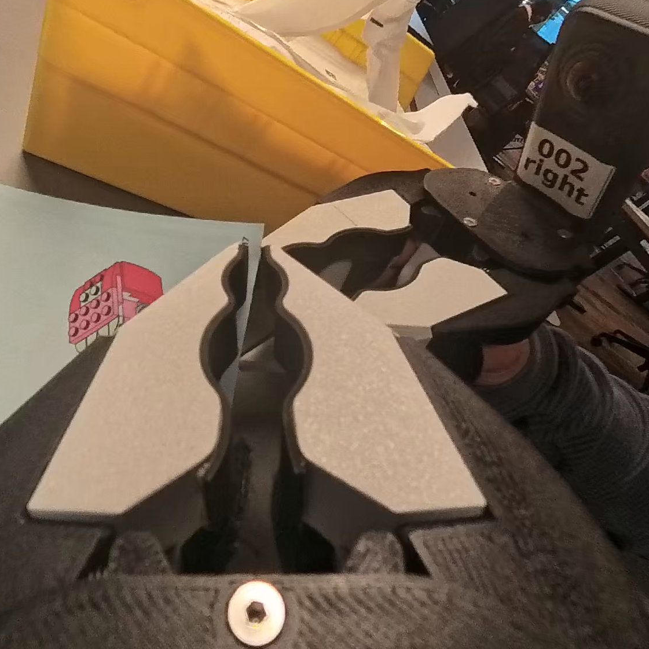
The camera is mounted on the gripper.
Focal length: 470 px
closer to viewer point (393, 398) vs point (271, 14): Point (393, 398)
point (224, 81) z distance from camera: 0.181 m
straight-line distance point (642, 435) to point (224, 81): 0.285 m
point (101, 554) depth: 0.058 m
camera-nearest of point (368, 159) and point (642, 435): Point (368, 159)
